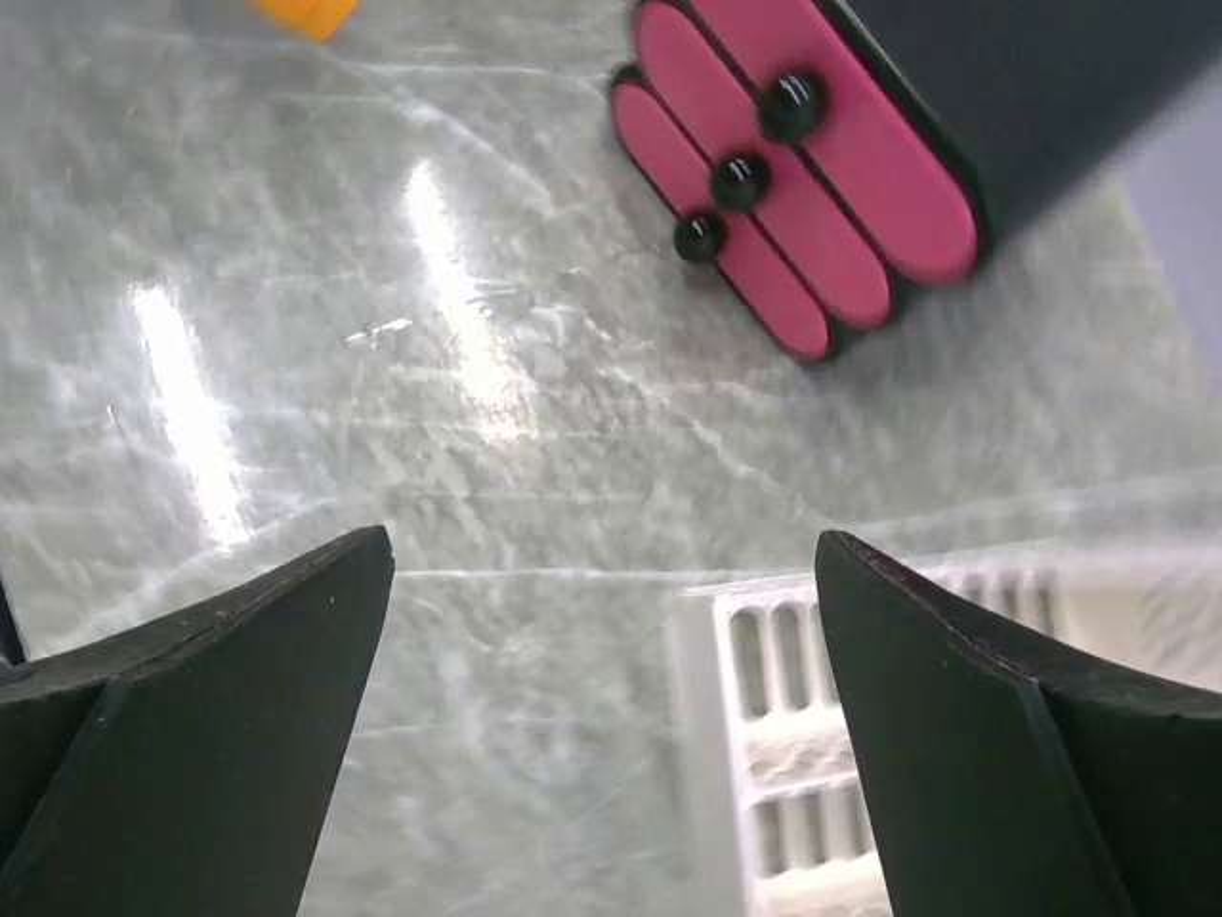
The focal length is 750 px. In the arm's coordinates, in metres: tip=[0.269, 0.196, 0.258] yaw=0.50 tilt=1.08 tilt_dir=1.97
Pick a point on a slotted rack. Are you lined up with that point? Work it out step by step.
Slotted rack: at (783, 839)
Where the gripper would land if lowered vertically: (528, 583)
Error right in the picture ≈ 0.138 m
Error up in the picture ≈ -0.132 m
Picture right, in the arm's axes = (cos(yaw), sin(yaw)) = (cos(0.50), sin(0.50)) = (0.878, 0.479)
Picture up, in the arm's axes = (-sin(yaw), cos(yaw)) = (-0.479, 0.878)
Move = error right · picture right + error up · picture up = 0.138 · (0.878, 0.479) + (-0.132) · (-0.479, 0.878) = (0.184, -0.050) m
Target = tip + move = (0.269, 0.196) + (0.184, -0.050) = (0.453, 0.146) m
Distance to move = √(0.184² + (-0.050)²) = 0.191 m
Lined up (within 0.02 m)? 0.191 ≥ 0.02, so no
